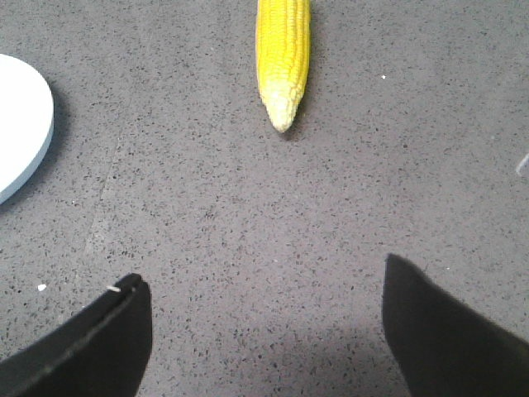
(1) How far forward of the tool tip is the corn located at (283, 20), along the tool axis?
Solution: 28.3 cm.
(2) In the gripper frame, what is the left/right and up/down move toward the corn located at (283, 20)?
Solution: Right by 1.4 cm; up by 8.3 cm.
